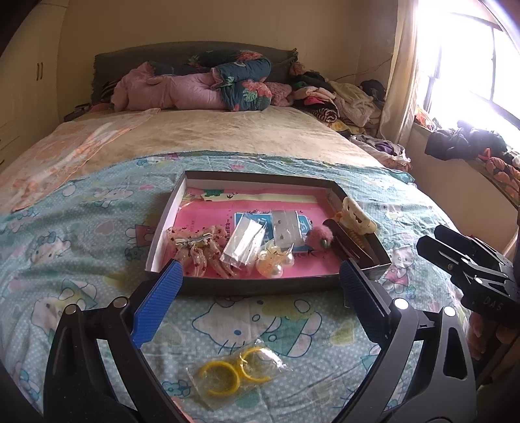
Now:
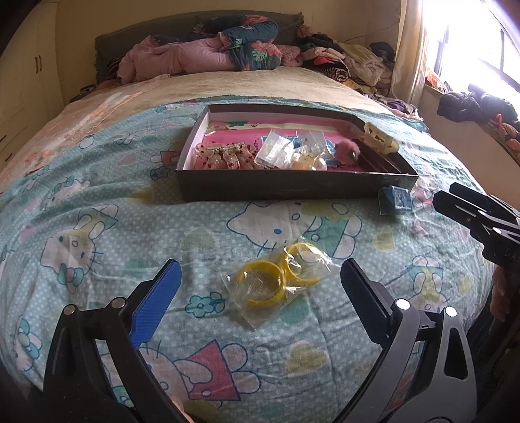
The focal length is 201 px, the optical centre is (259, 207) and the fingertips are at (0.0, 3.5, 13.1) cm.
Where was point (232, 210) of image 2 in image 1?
[197, 310]
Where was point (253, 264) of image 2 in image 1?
[213, 364]
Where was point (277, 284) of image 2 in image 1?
[232, 382]
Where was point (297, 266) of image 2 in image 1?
[250, 369]
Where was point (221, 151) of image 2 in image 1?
[189, 245]
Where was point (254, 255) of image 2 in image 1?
[215, 353]
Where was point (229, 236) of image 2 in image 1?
[194, 335]
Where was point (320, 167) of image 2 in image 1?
[287, 263]
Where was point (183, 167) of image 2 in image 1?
[152, 263]
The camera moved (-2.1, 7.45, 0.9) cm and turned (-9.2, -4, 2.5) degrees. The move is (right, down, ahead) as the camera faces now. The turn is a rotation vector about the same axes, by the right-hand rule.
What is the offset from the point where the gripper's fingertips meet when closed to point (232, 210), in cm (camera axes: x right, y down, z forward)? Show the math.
Match in image 1: (197, 310)
Lens distortion: too large to triangulate
Depth: about 19.1 cm
Right of the camera = (x - centre x) * depth / focal length = (232 - 259) * 19.1 / 201 = -2.6 cm
Down from the camera = (y - centre y) * depth / focal length = (210 - 207) * 19.1 / 201 = 0.3 cm
Offset = (right, down, depth) - fingertips = (-2.6, 0.3, 19.1) - (0.0, 3.5, 13.1) = (-2.6, -3.2, 6.0) cm
Between the fingers? no
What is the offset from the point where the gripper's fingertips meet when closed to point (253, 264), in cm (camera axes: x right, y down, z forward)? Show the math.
Match in image 1: (213, 364)
Lens distortion: too large to triangulate
Depth: about 15.1 cm
Right of the camera = (x - centre x) * depth / focal length = (253 - 259) * 15.1 / 201 = -0.5 cm
Down from the camera = (y - centre y) * depth / focal length = (264 - 207) * 15.1 / 201 = 4.3 cm
Offset = (right, down, depth) - fingertips = (-0.5, 4.3, 15.1) - (0.0, 3.5, 13.1) = (-0.5, 0.8, 2.0) cm
Between the fingers? no
